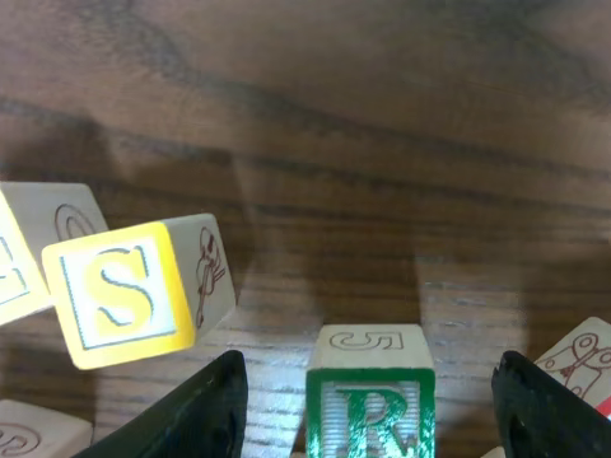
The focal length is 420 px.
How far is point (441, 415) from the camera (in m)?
0.126
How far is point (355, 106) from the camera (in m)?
0.118
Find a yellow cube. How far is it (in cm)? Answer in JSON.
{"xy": [139, 277], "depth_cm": 9.2}
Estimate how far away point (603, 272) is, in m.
0.121
